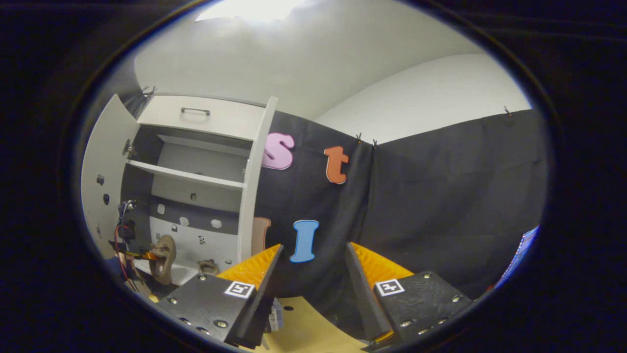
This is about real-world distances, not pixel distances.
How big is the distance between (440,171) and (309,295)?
117.3 cm

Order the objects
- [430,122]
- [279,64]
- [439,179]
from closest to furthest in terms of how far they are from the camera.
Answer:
[439,179]
[430,122]
[279,64]

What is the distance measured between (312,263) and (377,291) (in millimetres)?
895

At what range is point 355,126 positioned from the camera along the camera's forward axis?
75.37 inches

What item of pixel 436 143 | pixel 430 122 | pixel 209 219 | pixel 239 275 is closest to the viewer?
pixel 239 275

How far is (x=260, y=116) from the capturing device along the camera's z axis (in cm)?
47.9

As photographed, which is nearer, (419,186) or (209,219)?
(209,219)

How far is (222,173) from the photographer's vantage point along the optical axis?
621 millimetres

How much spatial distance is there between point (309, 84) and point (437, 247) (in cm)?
262.9

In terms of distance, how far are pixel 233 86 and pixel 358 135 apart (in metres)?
2.15

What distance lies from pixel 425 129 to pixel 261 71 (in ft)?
7.24

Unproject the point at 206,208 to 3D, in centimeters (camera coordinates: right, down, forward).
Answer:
(-47.4, 14.5, 57.1)

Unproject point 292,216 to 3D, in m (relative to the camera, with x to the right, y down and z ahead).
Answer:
(-0.114, 0.219, 0.801)

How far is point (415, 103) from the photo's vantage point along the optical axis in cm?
127.8

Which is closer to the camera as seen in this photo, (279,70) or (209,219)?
(209,219)

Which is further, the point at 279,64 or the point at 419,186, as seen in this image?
the point at 279,64

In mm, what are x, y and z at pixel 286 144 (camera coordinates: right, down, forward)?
(-152, -224, 852)

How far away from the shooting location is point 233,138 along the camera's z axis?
42.0 cm

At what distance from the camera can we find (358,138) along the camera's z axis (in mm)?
1187

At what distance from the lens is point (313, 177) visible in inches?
34.89

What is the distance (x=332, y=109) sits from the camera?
8.505 feet

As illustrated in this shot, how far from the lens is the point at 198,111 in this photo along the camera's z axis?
0.37m

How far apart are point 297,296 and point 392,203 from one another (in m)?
0.90
